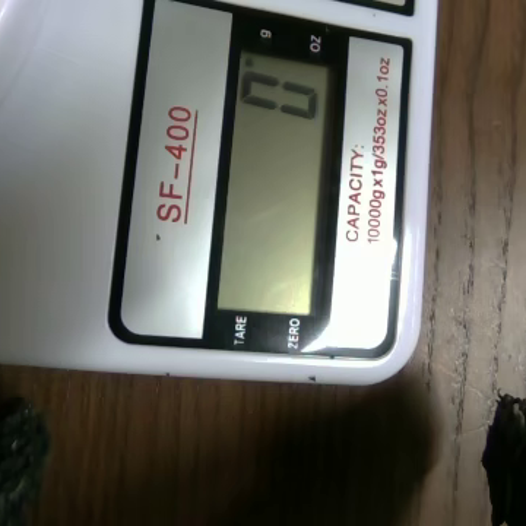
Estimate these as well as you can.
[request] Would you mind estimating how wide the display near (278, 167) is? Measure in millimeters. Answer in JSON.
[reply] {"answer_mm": 19}
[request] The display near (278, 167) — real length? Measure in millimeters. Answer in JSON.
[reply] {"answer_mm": 52}
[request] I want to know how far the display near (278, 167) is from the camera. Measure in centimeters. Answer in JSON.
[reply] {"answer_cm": 9.6}
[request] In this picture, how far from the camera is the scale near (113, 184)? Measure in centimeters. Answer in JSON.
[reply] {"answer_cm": 8.9}
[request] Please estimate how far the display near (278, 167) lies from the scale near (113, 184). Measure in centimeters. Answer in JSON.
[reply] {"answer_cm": 3.2}
